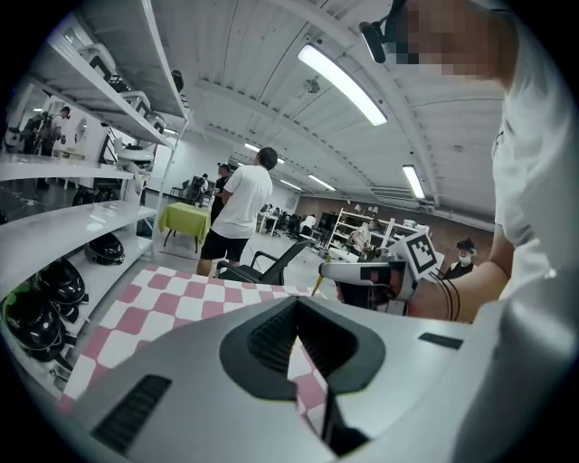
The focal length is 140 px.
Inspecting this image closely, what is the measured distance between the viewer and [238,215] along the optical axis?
112.4cm

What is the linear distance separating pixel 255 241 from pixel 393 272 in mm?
3891

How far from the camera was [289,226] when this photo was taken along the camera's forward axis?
5.232m

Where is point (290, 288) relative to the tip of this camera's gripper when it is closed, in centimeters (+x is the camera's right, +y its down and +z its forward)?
(-1.4, 23.2, 54.2)

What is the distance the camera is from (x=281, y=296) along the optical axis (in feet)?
1.833

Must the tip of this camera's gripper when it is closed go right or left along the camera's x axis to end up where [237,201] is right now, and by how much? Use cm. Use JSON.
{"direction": "left", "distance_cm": 46.9}

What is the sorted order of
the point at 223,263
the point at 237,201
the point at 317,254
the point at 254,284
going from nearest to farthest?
the point at 254,284
the point at 223,263
the point at 237,201
the point at 317,254

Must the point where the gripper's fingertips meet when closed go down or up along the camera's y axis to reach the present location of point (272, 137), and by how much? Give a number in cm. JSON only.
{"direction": "up", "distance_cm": 252.9}

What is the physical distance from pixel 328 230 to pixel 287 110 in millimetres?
4054

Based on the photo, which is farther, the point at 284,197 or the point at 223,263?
the point at 284,197

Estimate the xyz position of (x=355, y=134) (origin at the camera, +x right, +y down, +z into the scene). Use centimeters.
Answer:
(115.4, -178.0, 207.2)

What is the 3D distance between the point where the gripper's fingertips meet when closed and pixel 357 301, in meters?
0.171

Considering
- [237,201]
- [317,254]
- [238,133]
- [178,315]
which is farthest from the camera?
[317,254]

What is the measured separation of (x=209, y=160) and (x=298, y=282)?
4454 millimetres

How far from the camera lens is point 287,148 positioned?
3.600m

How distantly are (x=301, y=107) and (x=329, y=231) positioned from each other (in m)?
4.083

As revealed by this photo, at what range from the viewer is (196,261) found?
5.858 feet

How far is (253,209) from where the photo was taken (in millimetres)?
1207

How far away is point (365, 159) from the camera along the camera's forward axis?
2.742 m

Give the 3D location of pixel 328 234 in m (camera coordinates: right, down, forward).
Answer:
(1.399, 0.142, 5.102)

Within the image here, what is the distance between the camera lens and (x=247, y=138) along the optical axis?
3596mm

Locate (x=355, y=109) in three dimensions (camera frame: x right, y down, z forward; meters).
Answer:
(0.928, -1.791, 1.515)

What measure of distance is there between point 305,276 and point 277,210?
283.0 centimetres

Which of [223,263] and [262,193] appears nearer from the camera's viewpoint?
[223,263]

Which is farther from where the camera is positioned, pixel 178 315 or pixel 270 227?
pixel 270 227

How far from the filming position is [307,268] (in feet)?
10.774

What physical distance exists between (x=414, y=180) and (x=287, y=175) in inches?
150.66
